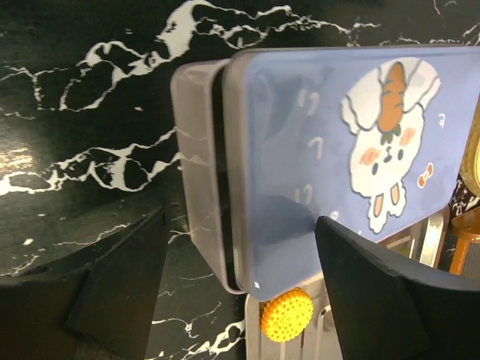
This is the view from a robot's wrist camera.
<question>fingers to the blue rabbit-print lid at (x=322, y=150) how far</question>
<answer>Approximately 5.4 cm.</answer>
